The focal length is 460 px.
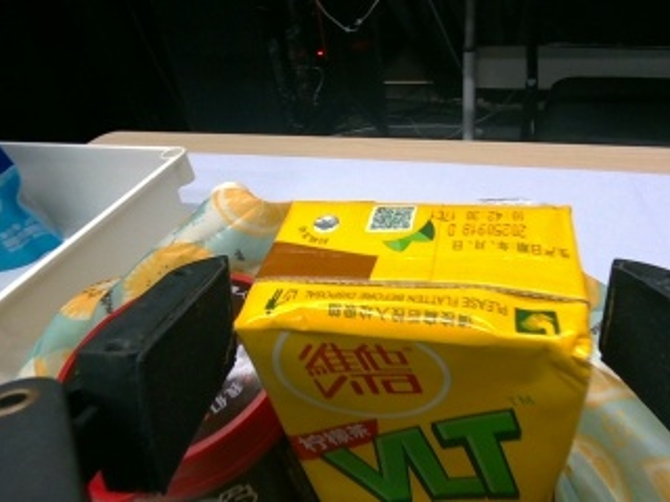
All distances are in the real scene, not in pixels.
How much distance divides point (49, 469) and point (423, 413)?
0.211 feet

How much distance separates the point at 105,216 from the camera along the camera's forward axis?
29.7 cm

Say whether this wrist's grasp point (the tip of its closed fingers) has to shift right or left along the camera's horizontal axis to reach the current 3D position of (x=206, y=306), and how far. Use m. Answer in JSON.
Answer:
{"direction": "left", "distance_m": 0.042}

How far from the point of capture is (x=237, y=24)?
148.2 cm

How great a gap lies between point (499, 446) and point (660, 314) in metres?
0.04

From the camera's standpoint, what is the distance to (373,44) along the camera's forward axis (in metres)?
1.57

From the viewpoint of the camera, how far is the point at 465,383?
8.3 cm

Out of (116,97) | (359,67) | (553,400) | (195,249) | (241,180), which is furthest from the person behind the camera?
(359,67)

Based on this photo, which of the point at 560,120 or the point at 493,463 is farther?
the point at 560,120

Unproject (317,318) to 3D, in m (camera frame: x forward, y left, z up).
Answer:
(0.085, 0.003, -0.013)

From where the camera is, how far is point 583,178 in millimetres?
381

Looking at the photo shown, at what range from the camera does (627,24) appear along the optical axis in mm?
734

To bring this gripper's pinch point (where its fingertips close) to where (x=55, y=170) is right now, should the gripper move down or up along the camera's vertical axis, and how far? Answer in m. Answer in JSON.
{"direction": "up", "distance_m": 0.077}

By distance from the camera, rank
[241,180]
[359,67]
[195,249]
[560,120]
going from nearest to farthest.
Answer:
1. [195,249]
2. [241,180]
3. [560,120]
4. [359,67]

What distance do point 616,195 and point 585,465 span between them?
0.28 m

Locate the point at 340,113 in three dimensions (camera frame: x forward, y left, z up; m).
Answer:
(2.108, -0.028, 0.634)

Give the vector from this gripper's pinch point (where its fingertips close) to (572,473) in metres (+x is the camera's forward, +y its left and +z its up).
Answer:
(0.037, -0.062, -0.070)

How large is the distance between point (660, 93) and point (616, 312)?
45.67 inches

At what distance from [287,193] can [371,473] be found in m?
0.36

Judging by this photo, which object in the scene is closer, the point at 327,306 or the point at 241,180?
the point at 327,306

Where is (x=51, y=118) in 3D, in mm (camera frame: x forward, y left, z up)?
(1451, 854, 403)

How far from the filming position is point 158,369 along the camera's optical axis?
0.07m

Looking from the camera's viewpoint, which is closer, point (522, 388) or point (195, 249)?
point (522, 388)

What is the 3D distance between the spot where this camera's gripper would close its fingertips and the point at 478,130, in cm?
184.8

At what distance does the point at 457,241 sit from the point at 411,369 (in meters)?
0.03

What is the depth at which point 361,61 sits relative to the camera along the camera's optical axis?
1719mm

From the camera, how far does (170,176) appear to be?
349 millimetres
